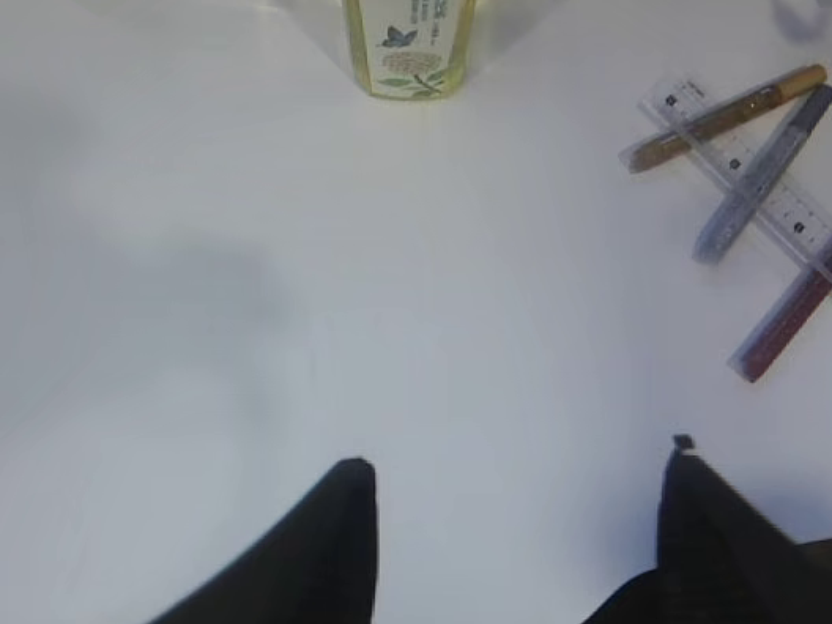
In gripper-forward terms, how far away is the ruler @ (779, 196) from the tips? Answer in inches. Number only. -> 13.5
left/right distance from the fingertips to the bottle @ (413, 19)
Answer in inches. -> 1.7 left
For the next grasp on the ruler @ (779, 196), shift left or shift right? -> right
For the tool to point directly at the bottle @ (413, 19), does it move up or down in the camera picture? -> up
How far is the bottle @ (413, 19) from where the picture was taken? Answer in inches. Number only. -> 13.3
